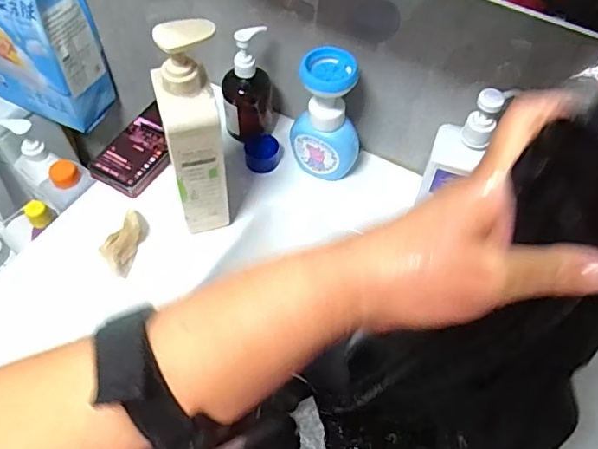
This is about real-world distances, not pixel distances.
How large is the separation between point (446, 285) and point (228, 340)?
0.097 m

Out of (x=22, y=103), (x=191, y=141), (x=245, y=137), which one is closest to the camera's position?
(x=191, y=141)

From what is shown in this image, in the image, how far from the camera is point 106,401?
21.7cm

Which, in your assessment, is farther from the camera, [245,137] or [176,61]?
[245,137]

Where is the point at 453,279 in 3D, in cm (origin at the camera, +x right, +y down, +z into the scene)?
(6.5, 2.3, 21.8)

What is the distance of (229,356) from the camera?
22.7 cm

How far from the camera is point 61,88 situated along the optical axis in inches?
33.58

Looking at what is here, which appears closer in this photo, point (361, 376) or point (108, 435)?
point (108, 435)

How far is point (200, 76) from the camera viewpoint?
0.502 meters

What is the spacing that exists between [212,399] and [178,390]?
1.6 centimetres

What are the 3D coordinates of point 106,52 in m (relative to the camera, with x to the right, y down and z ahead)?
(-0.323, -0.289, 0.883)

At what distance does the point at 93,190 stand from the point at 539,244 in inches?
23.12

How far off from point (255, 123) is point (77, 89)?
347mm

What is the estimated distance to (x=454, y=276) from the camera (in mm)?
217

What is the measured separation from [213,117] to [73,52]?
0.434 m

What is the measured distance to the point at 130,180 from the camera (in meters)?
0.664

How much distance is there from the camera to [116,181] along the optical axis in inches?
26.39

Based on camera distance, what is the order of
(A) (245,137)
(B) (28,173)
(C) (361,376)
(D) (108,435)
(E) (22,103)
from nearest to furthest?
(D) (108,435) → (C) (361,376) → (A) (245,137) → (B) (28,173) → (E) (22,103)

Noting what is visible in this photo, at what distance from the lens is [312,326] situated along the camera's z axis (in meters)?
0.233

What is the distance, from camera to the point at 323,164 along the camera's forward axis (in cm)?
67.6

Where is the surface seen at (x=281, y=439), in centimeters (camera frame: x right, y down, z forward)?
(-2.0, 24.8, 60.1)

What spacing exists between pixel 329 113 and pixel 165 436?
46.6 centimetres

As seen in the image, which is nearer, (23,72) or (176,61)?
(176,61)
